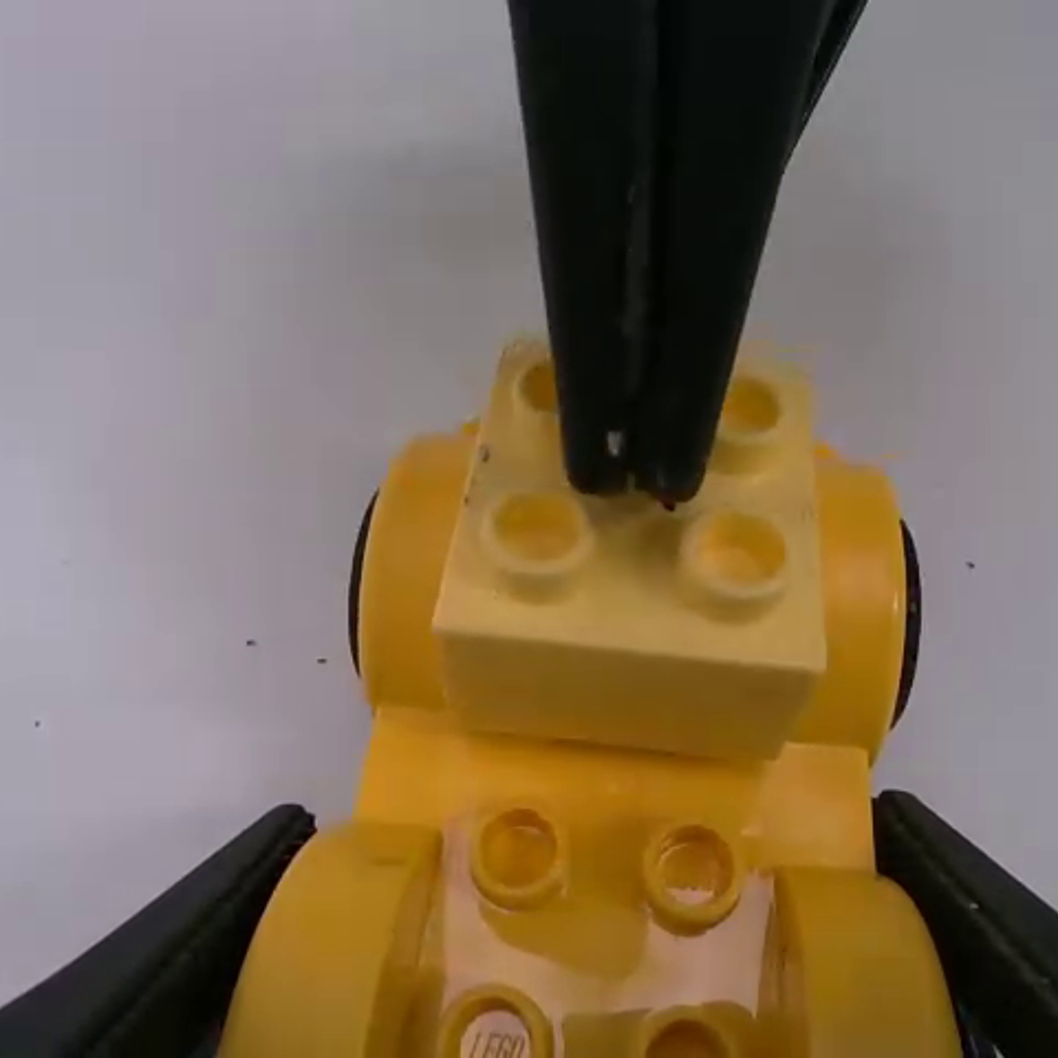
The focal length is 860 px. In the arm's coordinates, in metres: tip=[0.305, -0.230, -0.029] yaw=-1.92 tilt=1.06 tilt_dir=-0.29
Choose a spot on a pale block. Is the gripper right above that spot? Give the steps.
Pale block: pixel (629, 682)
Going straight down, the gripper lands at: (587, 849)
Error right in the picture ~ 0.006 m
Error up in the picture ~ 0.006 m
Picture right, in the arm's axes = (cos(yaw), sin(yaw)) = (cos(-1.92), sin(-1.92)) = (-0.342, -0.940)
Picture up, in the arm's axes = (-sin(yaw), cos(yaw)) = (0.940, -0.342)
Move = error right * picture right + error up * picture up = 0.006 * (-0.342, -0.940) + 0.006 * (0.940, -0.342) = (0.004, -0.008) m
Target = tip + move = (0.305, -0.230) + (0.004, -0.008) = (0.309, -0.238) m
Length of the move = sqrt(0.004**2 + (-0.008)**2) = 0.009 m
Lined up (within 0.02 m)? 0.009 < 0.02, so yes
